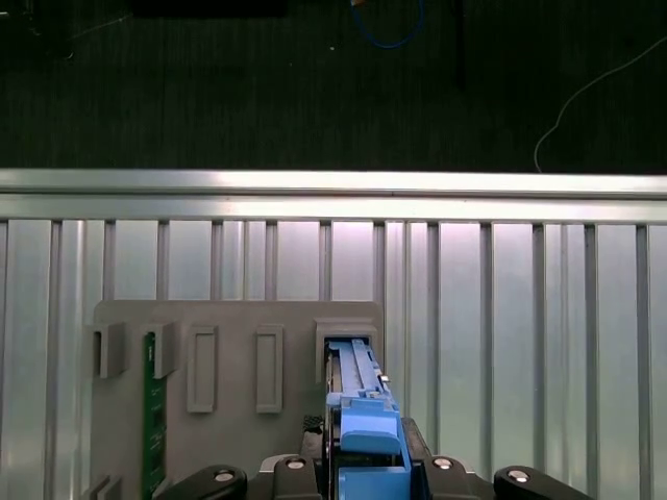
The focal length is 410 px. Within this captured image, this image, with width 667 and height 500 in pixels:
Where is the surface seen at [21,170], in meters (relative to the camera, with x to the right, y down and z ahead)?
(-0.226, -0.061, 0.294)

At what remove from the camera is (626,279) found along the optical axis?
30.6 cm

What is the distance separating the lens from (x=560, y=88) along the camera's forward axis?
1.157 metres

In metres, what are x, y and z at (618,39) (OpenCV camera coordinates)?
(0.814, -0.619, 1.166)

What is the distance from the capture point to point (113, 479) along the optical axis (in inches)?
11.12

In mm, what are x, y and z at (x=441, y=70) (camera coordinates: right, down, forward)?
(303, -521, 1154)

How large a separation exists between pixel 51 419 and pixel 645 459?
17.30 inches

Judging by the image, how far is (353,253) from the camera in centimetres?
30.2

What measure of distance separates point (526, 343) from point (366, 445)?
228mm

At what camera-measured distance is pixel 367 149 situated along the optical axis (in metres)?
1.150

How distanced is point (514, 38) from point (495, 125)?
0.846ft

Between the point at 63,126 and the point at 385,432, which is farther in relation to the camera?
the point at 63,126

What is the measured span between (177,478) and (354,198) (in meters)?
0.235

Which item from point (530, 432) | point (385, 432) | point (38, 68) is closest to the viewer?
point (385, 432)

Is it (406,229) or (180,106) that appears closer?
(406,229)

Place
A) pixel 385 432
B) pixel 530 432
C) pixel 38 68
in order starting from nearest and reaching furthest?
pixel 385 432 → pixel 530 432 → pixel 38 68

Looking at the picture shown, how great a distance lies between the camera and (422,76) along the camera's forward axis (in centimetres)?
115.3

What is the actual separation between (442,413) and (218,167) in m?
1.008

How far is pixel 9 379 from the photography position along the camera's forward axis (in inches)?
11.53

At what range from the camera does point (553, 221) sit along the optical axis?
30.6cm

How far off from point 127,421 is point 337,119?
1.008 m

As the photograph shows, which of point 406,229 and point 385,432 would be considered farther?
point 406,229

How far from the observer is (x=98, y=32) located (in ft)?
3.769
